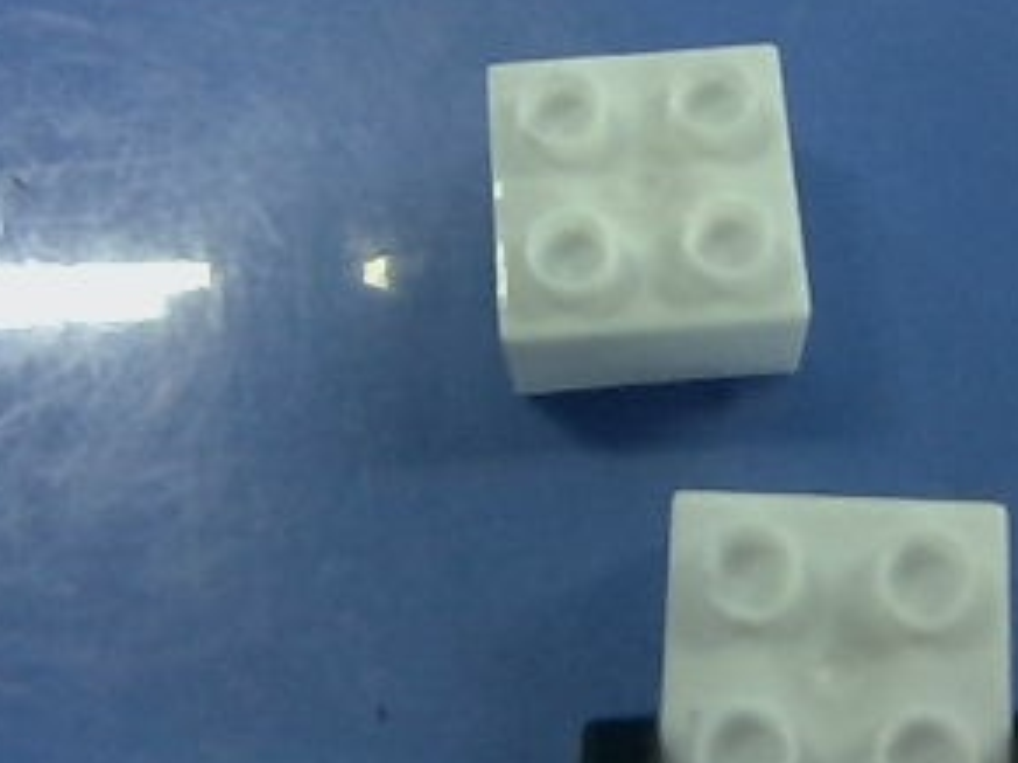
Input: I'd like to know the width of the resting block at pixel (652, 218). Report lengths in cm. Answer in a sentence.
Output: Measured across, the resting block at pixel (652, 218) comes to 3.1 centimetres.
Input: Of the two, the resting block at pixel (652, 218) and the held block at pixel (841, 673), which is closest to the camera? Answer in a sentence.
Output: Between the resting block at pixel (652, 218) and the held block at pixel (841, 673), the one closer to the camera is the held block.
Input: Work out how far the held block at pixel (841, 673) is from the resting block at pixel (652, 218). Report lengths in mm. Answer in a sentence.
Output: The straight-line distance between the held block at pixel (841, 673) and the resting block at pixel (652, 218) is 50 millimetres.
